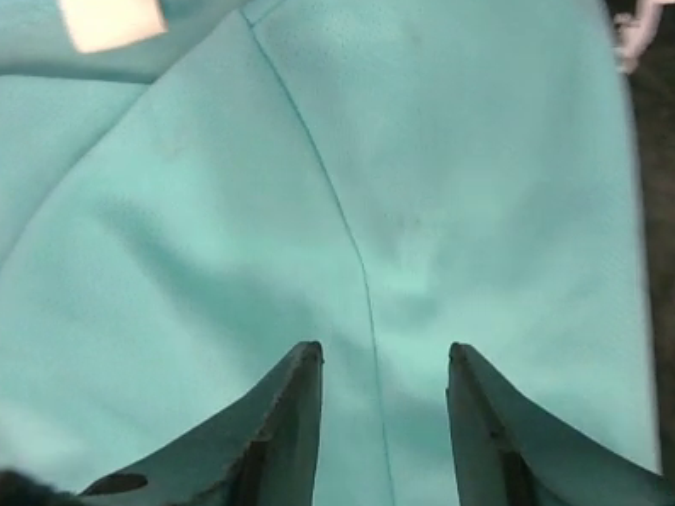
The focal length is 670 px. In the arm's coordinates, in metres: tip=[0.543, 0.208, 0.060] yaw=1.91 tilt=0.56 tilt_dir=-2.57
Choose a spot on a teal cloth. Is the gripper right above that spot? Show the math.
Teal cloth: at (366, 153)
Where the gripper would land: (404, 292)
Gap right in the picture ≈ -0.010 m
Gap up in the picture ≈ 0.040 m
Picture right, in the arm's axes = (cos(yaw), sin(yaw)) = (cos(1.91), sin(1.91)) = (-0.333, 0.943)
Picture up, in the arm's axes = (-sin(yaw), cos(yaw)) = (-0.943, -0.333)
Move = gap right × picture right + gap up × picture up = -0.010 × (-0.333, 0.943) + 0.040 × (-0.943, -0.333) = (-0.034, -0.023) m
Goal = tip + move = (0.543, 0.208) + (-0.034, -0.023) = (0.509, 0.185) m
Distance to move = √((-0.034)² + (-0.023)²) = 0.041 m
Lined up (within 0.02 m)? 0.041 ≥ 0.02, so no
